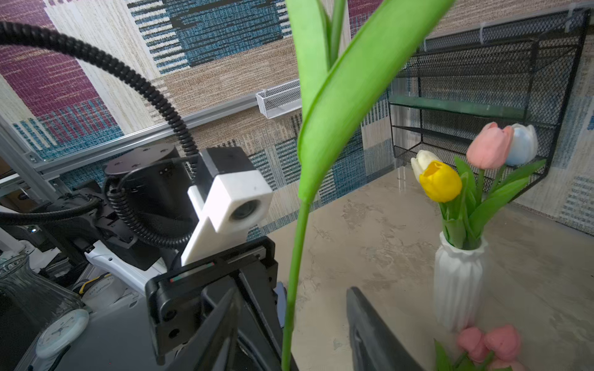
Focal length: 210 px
In normalised coordinates running from -1 at the right edge to +1 at the left edge, is the bloom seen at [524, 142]'s horizontal coordinate positive or negative?
=> negative
Suppose a robot drags the bloom a little to the left. Relative to the image, is that toward the centre or away from the centre?
=> toward the centre
If this photo were flipped top-to-bottom, on which side of centre would the white vase be: right or left?
=> right
